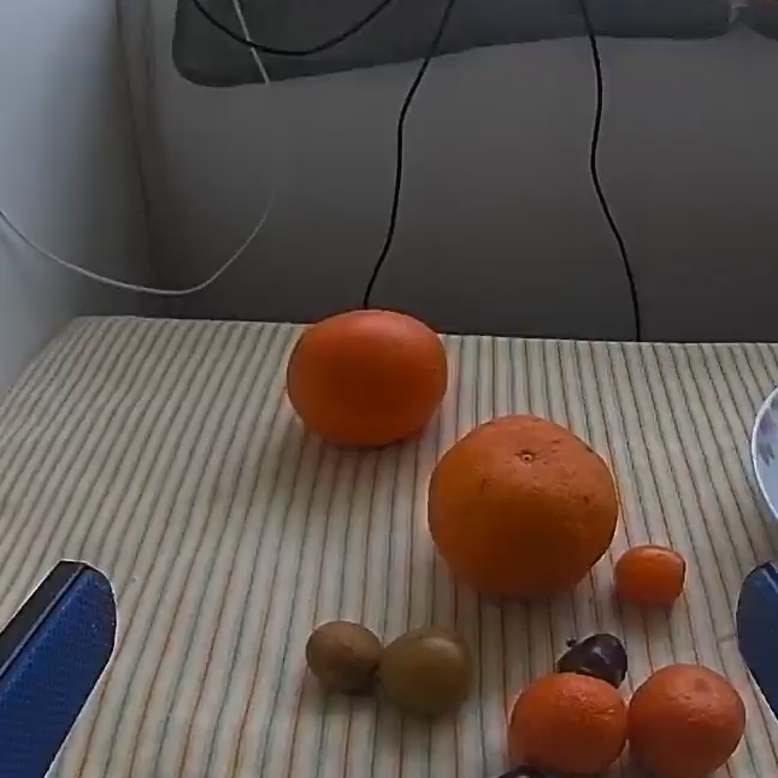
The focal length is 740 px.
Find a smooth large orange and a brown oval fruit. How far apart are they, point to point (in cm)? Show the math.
Smooth large orange: pixel (525, 506), depth ≈ 25.4 cm
Brown oval fruit: pixel (345, 658), depth ≈ 23.9 cm
Offset in the image plane ≈ 8.1 cm
Depth offset = 25.4 - 23.9 = 1.5 cm
Total distance = √(offset in the image plane² + depth offset²) = √(8.1² + 1.5²) = 8.2 cm
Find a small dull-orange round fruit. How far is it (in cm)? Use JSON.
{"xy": [565, 723], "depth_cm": 20.0}
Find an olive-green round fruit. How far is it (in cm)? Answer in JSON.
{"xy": [425, 675], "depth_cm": 22.7}
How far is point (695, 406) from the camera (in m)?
0.380
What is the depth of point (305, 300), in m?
0.621
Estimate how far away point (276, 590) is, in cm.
28.3
